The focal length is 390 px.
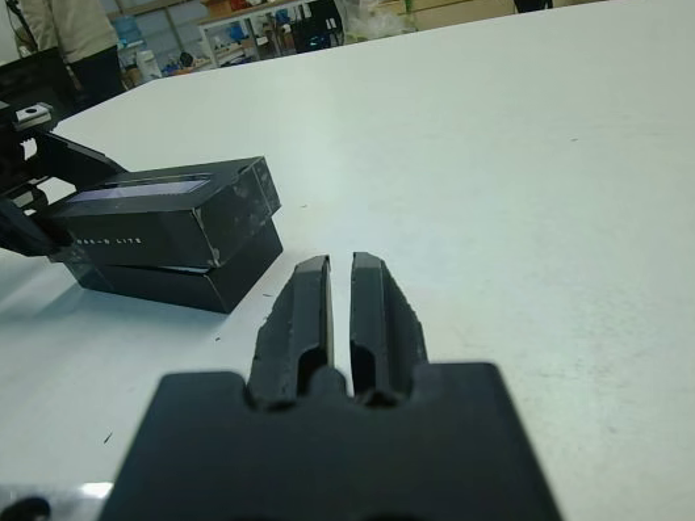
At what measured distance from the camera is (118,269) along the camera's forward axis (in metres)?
0.18

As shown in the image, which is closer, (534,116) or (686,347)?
(686,347)

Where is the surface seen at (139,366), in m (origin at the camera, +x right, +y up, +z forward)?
(-0.082, -0.042, 0.150)

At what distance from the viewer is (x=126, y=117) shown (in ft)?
1.98

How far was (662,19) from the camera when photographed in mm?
394

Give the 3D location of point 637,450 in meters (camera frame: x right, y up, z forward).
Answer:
(0.068, -0.045, 0.090)

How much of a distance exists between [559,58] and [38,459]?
453 millimetres

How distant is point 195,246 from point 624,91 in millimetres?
297

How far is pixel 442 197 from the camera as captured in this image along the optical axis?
20.8 centimetres

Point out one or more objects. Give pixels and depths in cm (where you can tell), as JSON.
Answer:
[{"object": "lid", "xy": [163, 209], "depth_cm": 15.3}, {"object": "person", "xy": [54, 1]}]

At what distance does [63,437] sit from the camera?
0.421 ft

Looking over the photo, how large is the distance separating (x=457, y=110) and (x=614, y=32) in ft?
0.73

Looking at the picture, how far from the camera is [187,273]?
162 mm

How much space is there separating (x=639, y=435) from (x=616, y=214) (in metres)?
0.10

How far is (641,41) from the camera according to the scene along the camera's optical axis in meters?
0.35

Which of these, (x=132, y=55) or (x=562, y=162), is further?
(x=132, y=55)

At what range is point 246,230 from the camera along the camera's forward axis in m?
0.17

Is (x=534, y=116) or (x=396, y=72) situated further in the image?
(x=396, y=72)
